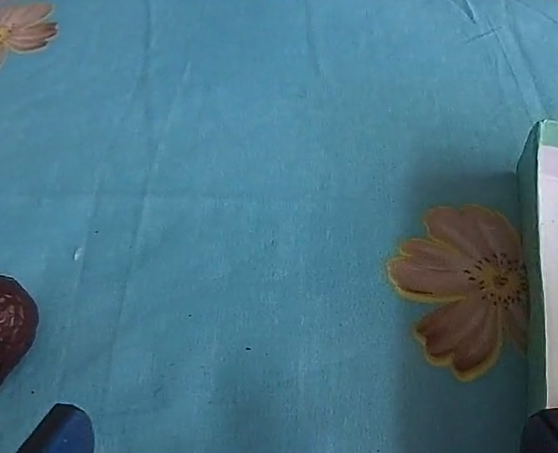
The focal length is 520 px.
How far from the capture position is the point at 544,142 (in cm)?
18.7

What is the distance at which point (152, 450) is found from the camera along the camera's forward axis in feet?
0.493

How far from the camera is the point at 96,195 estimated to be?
20.8 cm

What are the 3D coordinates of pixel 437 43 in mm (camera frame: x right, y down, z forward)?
(84, -99, 255)

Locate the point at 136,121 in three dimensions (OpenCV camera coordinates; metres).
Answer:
(-0.066, -0.049, 0.230)

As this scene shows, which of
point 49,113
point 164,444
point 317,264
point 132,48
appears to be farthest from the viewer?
point 132,48

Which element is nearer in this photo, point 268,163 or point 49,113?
point 268,163

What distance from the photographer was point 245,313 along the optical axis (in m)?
0.177

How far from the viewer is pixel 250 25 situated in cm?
26.5

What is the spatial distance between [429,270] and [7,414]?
16.3 centimetres

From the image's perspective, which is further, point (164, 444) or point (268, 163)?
point (268, 163)

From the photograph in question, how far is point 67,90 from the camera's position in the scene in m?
0.245

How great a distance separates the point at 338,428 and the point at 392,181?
0.102 meters

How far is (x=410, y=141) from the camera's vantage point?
218 mm

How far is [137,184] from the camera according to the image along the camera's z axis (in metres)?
0.210

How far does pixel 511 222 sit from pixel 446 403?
8.2 cm

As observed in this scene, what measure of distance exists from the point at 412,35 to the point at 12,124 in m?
0.214

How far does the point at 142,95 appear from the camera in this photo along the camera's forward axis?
239 mm

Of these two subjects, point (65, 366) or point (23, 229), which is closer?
point (65, 366)

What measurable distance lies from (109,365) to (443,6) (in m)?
0.261

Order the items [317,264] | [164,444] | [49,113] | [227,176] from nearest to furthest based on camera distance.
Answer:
[164,444] → [317,264] → [227,176] → [49,113]

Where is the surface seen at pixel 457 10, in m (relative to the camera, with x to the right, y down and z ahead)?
(0.103, -0.129, 0.273)

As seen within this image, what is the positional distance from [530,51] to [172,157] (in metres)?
0.201
